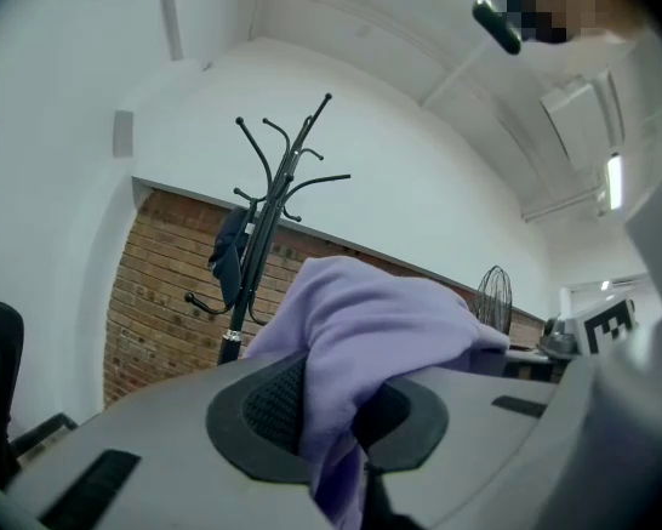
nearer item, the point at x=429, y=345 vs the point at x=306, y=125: point at x=429, y=345
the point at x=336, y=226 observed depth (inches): 34
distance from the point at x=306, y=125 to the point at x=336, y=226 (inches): 18
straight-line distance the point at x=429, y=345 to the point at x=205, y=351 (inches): 38
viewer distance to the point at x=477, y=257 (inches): 50
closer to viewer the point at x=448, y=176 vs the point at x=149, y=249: point at x=149, y=249
